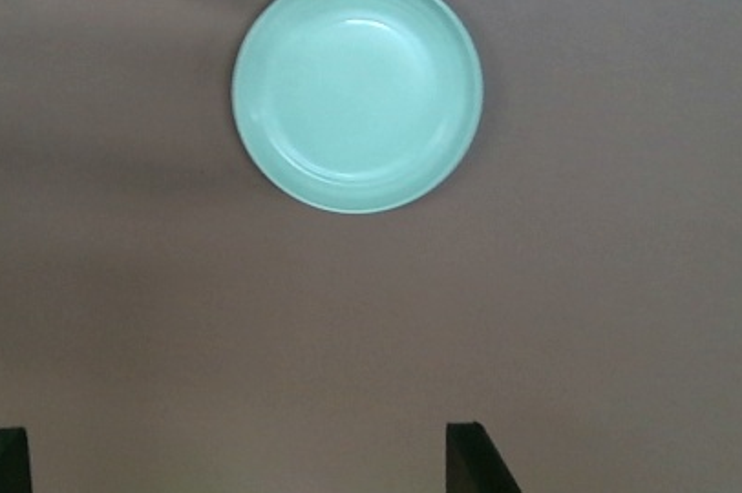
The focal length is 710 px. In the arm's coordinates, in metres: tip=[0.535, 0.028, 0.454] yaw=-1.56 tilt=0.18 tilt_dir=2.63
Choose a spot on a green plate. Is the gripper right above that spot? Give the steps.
Green plate: pixel (357, 73)
Where the gripper would land: (329, 85)
Offset right in the picture ~ 0.022 m
Offset up in the picture ~ 0.009 m
Picture right, in the arm's axes = (cos(yaw), sin(yaw)) = (cos(-1.56), sin(-1.56)) = (0.011, -1.000)
Picture up, in the arm's axes = (-sin(yaw), cos(yaw)) = (1.000, 0.011)
Move = offset right * picture right + offset up * picture up = 0.022 * (0.011, -1.000) + 0.009 * (1.000, 0.011) = (0.009, -0.022) m
Goal = tip + move = (0.535, 0.028) + (0.009, -0.022) = (0.544, 0.006) m
Length of the move = sqrt(0.009**2 + (-0.022)**2) = 0.024 m
Lined up (within 0.02 m)? 0.024 >= 0.02, so no
